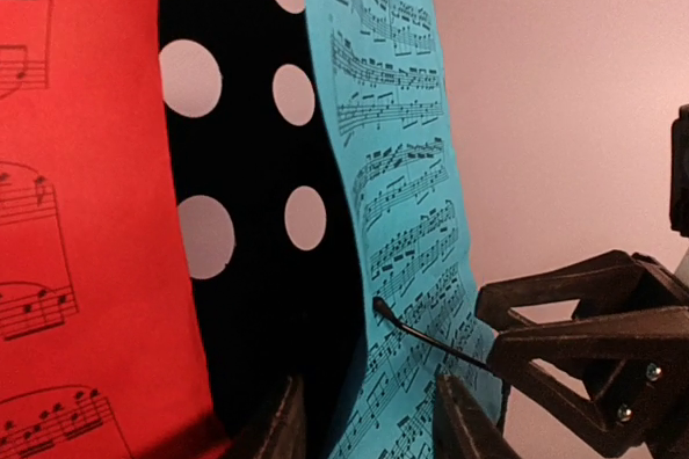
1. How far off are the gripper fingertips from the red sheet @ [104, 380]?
6.5 cm
